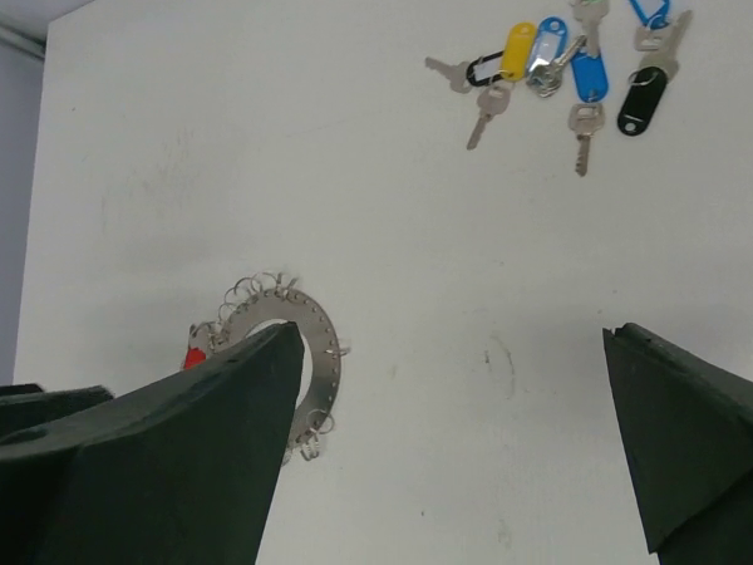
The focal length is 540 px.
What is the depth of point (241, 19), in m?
0.548
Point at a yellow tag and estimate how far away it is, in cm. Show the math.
Position in the image: (521, 34)
Edge pixels: (509, 79), (525, 22)
Size in the image = sqrt((525 - 509)^2 + (79 - 22)^2) = 59 px
Real size: about 4.7 cm
Distance = focal length * real size / size in the image = 540 * 4.7 / 59 = 43.0 cm
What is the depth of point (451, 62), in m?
0.435
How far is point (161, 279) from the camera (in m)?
0.543
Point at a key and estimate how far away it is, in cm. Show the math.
Position in the image: (587, 113)
Edge pixels: (586, 104), (586, 172)
Size in the image = 172 - 104 = 68 px
Real size: about 4.9 cm
Distance = focal length * real size / size in the image = 540 * 4.9 / 68 = 38.9 cm
